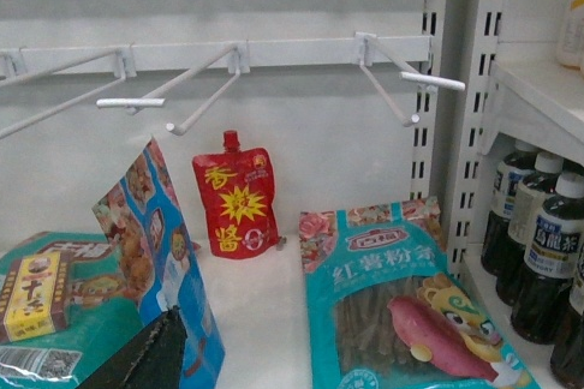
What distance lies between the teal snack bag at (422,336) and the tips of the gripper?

Estimated at 377 mm.

